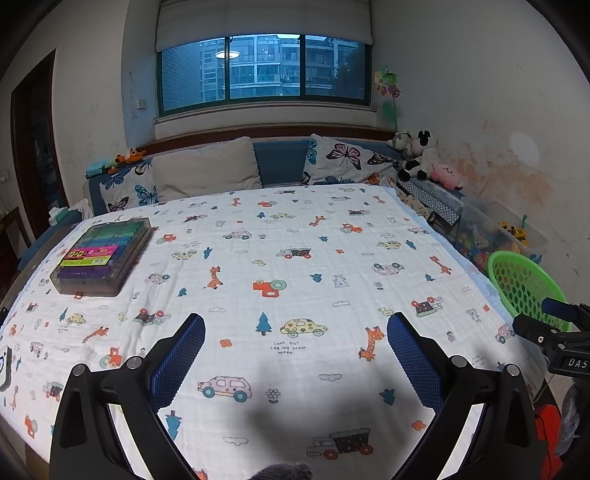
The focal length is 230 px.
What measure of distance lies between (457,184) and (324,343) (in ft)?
4.37

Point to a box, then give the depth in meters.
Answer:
(101,255), 0.297 meters

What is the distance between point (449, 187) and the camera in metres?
1.06

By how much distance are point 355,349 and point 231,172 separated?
3.644ft

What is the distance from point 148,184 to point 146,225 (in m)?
0.89

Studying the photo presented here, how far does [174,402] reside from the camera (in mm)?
165

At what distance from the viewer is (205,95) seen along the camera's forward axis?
63.56 inches

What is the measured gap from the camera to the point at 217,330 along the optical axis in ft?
0.81

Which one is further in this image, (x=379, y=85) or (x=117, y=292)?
(x=379, y=85)

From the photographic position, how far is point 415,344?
7.9 cm

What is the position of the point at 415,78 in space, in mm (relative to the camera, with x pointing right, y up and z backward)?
(899, 1277, -1138)

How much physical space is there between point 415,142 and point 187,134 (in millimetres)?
1603

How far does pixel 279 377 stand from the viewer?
0.20 metres

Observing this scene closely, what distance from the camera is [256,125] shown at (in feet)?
4.97

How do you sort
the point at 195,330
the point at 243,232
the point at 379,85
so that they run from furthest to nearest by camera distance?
the point at 379,85 → the point at 243,232 → the point at 195,330

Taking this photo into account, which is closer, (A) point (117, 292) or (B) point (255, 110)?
(A) point (117, 292)

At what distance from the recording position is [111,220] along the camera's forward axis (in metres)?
0.51

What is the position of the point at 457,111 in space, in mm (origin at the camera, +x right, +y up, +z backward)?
(985, 842, -902)
